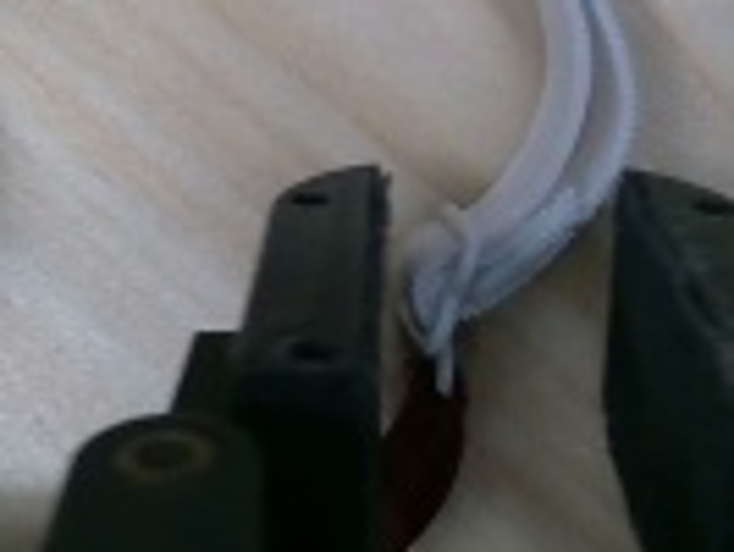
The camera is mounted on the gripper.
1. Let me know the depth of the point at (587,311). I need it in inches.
5 inches
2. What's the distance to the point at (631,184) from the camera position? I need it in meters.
0.11 meters
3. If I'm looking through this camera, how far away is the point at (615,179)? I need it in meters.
0.11 meters
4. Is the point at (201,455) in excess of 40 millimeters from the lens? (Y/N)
Y
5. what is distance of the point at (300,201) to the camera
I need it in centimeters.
10 centimeters
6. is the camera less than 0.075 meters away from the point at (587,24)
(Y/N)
N
